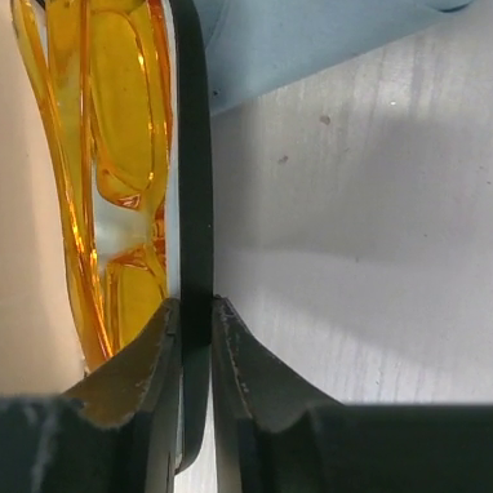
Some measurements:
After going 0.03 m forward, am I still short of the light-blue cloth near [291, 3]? Yep.
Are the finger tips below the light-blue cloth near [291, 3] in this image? Yep.
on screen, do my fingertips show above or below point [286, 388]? Above.
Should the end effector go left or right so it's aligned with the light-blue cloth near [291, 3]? Right.
